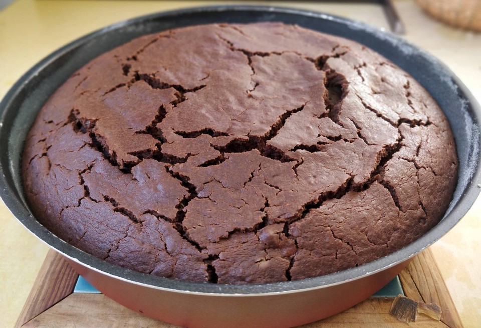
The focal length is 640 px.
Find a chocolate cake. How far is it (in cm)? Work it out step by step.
Location: (239, 155)
Edge pixels: (25, 155), (455, 152)
Apparent size = √((455 − 25)² + (155 − 152)²) = 430 px
Actual size ≈ 23.5 cm
Depth = focal length × actual size ÷ apparent size = 640 × 23.5 ÷ 430 = 35.0 cm
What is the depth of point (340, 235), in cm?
32.7
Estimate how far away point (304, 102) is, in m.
0.37
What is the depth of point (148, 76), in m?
0.39
